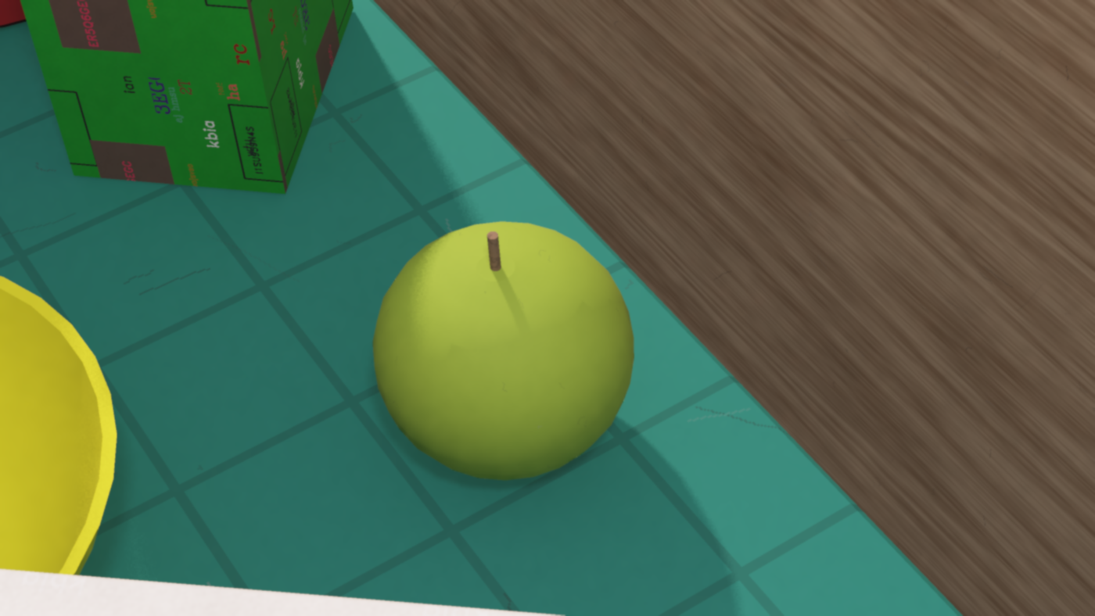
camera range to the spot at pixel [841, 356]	38.8 inches
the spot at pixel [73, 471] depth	18.0 inches
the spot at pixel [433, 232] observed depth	21.2 inches
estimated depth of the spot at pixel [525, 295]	17.6 inches
